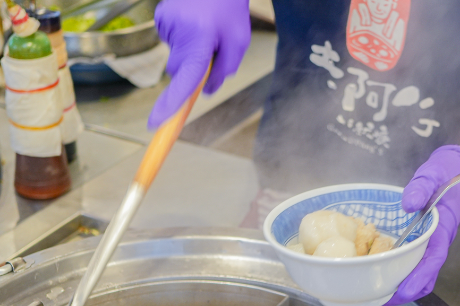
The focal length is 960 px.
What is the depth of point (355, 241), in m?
0.792
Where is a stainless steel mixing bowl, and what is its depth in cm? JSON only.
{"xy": [101, 37], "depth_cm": 137.5}
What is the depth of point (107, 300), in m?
0.927
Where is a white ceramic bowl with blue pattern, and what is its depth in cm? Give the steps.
Location: (350, 271)
Endpoints: (267, 240), (425, 248)
Span in the image = √((425 - 267)² + (248 - 240)²) = 158 px
Real span ≈ 12.6 cm
Depth = focal length · real span / span in the image = 960 · 12.6 / 158 = 76.6 cm
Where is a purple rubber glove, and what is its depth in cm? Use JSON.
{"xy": [446, 212], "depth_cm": 86.5}
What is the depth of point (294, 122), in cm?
117.9
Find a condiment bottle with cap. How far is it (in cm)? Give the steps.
Location: (34, 108)
Endpoints: (18, 5), (45, 199)
Span in the image = √((45 - 18)² + (199 - 5)²) = 196 px
Real span ≈ 21.0 cm
Depth = focal length · real span / span in the image = 960 · 21.0 / 196 = 102.9 cm
